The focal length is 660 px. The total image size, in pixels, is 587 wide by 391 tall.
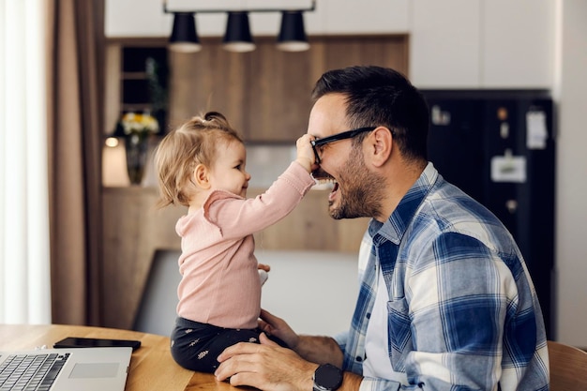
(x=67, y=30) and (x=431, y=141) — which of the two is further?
(x=431, y=141)

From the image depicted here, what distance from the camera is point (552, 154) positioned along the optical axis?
173 inches

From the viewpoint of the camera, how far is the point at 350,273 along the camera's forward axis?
12.0ft

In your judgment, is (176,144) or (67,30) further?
(67,30)

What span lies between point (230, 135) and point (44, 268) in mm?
1794

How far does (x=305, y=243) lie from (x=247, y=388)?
2352mm

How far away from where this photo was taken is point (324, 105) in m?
1.44

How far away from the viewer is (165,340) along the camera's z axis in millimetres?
1554

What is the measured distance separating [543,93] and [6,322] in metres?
3.76

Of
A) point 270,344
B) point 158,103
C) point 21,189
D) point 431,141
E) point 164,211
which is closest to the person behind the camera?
point 270,344

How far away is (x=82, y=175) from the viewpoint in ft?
10.5

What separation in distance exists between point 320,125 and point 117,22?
397 cm

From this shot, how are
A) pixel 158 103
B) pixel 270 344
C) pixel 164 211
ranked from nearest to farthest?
pixel 270 344, pixel 164 211, pixel 158 103

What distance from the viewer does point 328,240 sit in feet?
11.7

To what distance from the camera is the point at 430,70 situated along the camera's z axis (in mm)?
4707

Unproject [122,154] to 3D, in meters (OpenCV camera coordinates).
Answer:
(-1.54, -0.37, 5.95)

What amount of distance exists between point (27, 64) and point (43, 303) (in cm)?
106

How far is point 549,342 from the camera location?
4.90 feet

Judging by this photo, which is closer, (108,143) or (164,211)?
(164,211)

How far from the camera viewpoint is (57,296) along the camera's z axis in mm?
3123

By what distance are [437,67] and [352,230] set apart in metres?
1.74

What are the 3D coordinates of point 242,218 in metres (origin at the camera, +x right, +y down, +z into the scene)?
(-0.11, 0.05, 1.39)

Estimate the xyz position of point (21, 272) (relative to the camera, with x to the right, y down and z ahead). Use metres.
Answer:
(-1.16, 0.33, 2.82)
